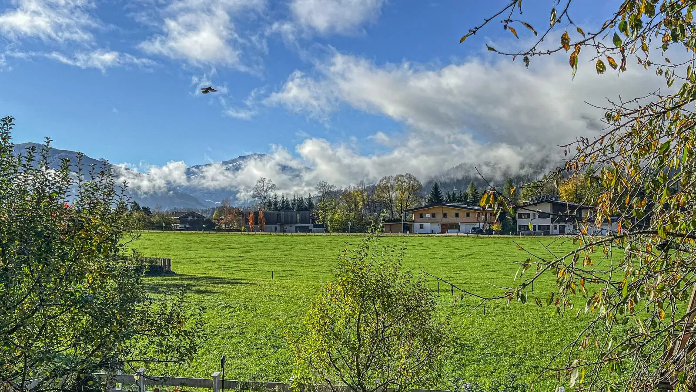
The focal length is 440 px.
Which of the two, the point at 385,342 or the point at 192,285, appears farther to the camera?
the point at 192,285

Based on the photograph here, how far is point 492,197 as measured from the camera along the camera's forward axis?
10.4 ft

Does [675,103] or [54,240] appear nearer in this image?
[675,103]

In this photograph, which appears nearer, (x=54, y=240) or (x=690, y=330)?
(x=690, y=330)

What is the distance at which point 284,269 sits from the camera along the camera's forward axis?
38.4 m

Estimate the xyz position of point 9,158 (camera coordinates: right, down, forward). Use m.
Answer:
(-4.32, -0.47, 5.63)

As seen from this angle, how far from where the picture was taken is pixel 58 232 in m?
5.53

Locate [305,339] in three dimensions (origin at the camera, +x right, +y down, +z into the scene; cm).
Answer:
(-78, 259, 798)

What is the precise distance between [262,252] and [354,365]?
4474 centimetres

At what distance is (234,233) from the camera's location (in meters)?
75.6

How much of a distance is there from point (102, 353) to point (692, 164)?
6.74 metres

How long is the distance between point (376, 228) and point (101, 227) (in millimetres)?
4362

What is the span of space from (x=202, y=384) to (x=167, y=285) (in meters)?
20.1

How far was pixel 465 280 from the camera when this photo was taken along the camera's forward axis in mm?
30547

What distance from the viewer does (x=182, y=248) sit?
54.5 meters

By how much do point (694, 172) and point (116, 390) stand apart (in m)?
10.5

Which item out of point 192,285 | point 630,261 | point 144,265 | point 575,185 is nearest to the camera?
point 630,261

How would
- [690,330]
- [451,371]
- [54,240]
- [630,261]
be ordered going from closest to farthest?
[690,330], [630,261], [54,240], [451,371]

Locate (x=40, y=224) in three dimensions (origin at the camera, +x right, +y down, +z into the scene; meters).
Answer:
(-3.75, 0.35, 5.38)

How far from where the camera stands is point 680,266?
3.29 meters

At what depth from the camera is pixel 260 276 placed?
34.2m

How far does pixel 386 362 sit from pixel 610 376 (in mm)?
6411

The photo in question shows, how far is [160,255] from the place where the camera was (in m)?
46.9
